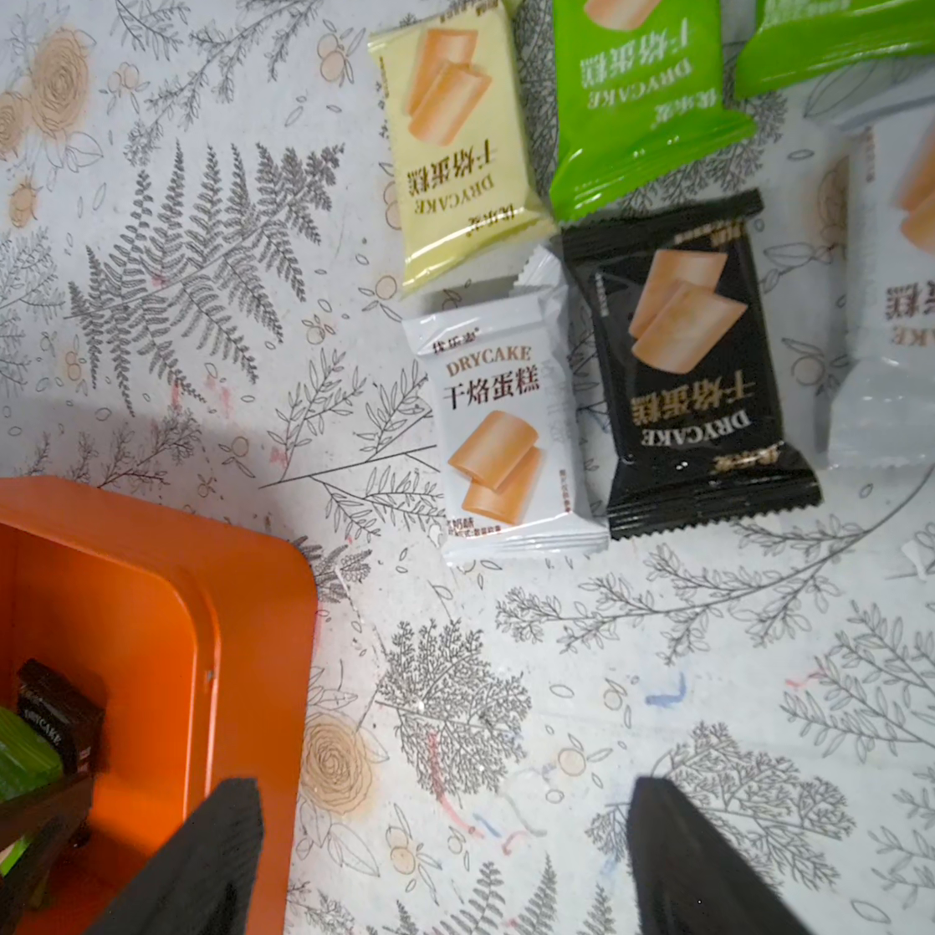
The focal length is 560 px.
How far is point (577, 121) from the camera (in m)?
0.162
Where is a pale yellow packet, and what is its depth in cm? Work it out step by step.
Position in the image: (465, 180)
Edges: (391, 148), (524, 129)
Size in pixels = sqrt((524 - 391)^2 + (148 - 129)^2) = 134 px
Real size: about 4.4 cm
Depth = focal length * real size / size in pixels = 560 * 4.4 / 134 = 18.4 cm
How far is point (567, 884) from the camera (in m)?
0.194
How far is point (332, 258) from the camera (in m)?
0.214
